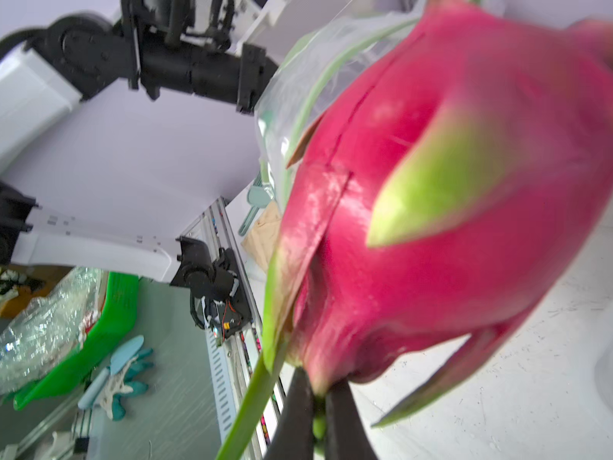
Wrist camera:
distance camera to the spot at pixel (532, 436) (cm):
25
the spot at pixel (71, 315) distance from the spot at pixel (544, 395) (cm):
95
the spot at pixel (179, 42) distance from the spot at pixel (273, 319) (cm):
33
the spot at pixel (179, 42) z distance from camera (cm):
29
